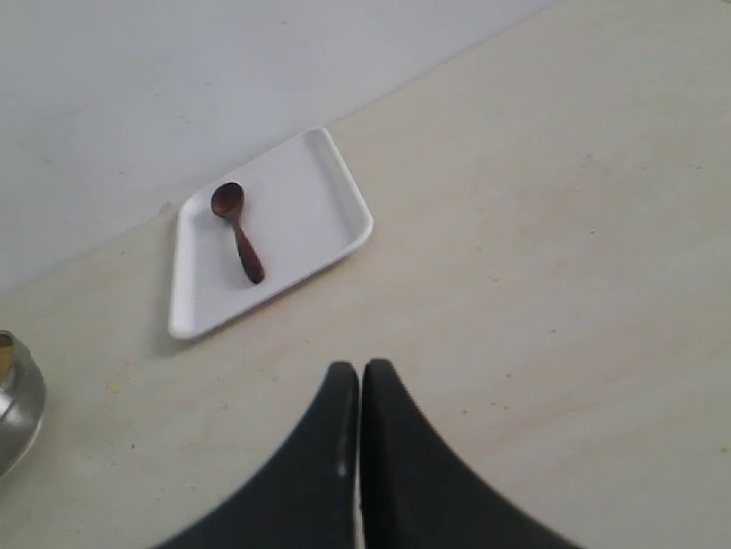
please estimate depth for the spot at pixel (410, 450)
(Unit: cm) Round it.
8
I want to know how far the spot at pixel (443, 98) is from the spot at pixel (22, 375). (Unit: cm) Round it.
46
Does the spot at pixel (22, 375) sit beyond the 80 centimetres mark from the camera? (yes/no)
No.
